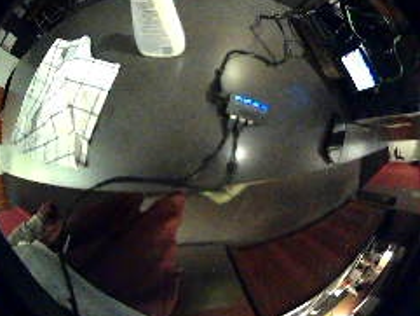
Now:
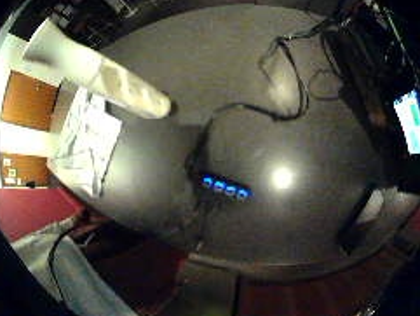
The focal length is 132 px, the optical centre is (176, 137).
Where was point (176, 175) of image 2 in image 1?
[200, 106]
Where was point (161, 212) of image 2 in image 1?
[187, 152]
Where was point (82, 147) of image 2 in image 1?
[56, 108]
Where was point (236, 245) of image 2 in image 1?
[264, 164]
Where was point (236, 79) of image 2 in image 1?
[236, 35]
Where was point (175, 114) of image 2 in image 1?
[189, 54]
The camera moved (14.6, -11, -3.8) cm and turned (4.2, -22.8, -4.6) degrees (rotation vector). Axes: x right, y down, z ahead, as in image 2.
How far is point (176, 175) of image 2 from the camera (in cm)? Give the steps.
In image 1: (200, 106)
Lens distortion: small
With the camera's turn undone = (200, 106) rotated by (-4.2, 22.8, 4.6) degrees = (264, 116)
Parallax in x = 264 - 176 = 88 px
Pixels from centre = 264 - 176 = 88 px
Depth = (focal length * move right - pixels from centre * move ahead) / parallax = (132 * 14.6 - 88 * (-3.8)) / 88 = (1927.2 - (-334.4)) / 88 = 2261.6 / 88 = 25.7 cm
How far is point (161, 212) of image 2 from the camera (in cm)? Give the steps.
In image 1: (187, 152)
Lens distortion: too large to triangulate
Depth by eye: about 25.8 cm
